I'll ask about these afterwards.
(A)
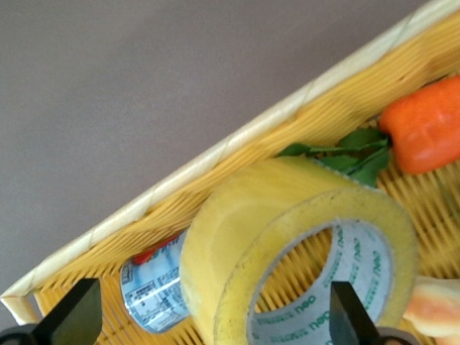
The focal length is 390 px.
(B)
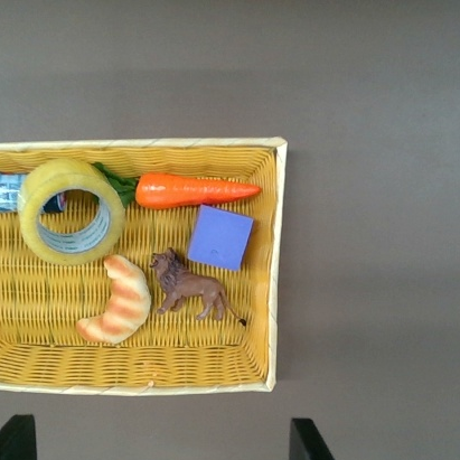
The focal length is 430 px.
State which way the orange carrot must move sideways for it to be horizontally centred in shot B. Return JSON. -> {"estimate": "right"}
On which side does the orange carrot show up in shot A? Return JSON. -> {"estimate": "right"}
